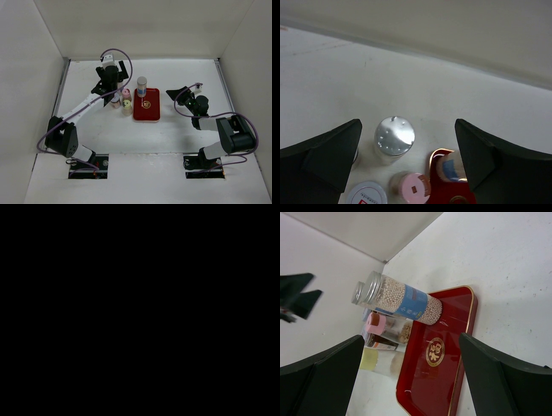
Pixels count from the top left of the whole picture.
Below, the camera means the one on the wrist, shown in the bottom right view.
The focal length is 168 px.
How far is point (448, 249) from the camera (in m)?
0.392
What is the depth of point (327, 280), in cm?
79.0
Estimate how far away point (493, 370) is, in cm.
8.1
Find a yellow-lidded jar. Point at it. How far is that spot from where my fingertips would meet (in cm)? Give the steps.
Where the fingertips would meet: at (410, 337), depth ~ 14.9 cm
Yellow-lidded jar: at (370, 358), depth ~ 35.0 cm
Ahead = object depth - fingertip depth = 35.0 - 14.9 = 20.1 cm
Right of the fingertips ~ -9.2 cm
Down from the fingertips ~ 7.2 cm
Distance = sqrt(ahead**2 + right**2 + down**2) = sqrt(20.1**2 + (-9.2)**2 + 7.2**2) = 23.2 cm
